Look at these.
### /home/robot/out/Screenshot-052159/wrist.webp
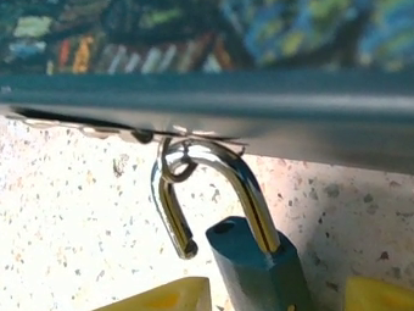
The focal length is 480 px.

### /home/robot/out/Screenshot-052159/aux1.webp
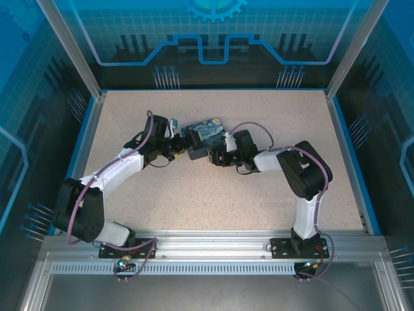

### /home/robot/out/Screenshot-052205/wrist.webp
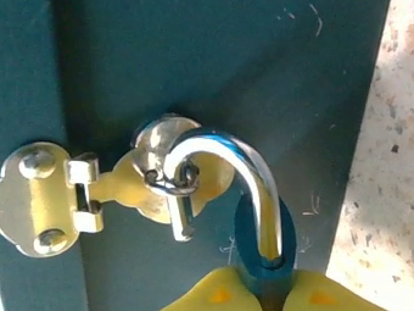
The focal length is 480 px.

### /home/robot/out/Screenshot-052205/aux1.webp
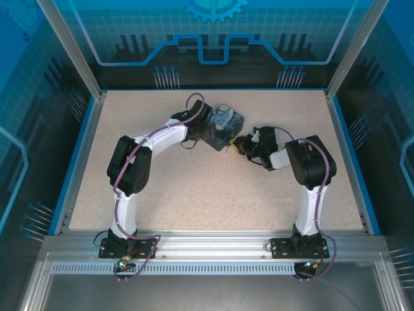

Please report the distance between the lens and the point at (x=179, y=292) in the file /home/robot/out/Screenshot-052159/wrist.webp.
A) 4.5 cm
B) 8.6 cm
B)
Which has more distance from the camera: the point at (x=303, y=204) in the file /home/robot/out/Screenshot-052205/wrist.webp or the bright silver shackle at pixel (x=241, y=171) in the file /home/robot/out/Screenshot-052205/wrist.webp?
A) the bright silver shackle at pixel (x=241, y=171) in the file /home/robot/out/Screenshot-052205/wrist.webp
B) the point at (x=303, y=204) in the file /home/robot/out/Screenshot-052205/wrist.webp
B)
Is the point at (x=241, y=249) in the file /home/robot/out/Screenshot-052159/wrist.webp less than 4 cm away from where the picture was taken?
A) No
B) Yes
A)
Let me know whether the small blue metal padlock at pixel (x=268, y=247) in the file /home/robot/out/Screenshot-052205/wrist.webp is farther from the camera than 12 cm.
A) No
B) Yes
A)
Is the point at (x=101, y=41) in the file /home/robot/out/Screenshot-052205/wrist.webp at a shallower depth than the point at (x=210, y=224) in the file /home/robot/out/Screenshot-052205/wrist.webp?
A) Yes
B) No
A)
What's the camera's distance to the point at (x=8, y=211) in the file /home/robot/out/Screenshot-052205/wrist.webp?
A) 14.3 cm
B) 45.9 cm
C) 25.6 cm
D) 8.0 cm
D)
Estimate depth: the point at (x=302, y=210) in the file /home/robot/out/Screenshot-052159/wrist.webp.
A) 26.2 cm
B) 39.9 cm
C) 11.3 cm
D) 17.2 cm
C)
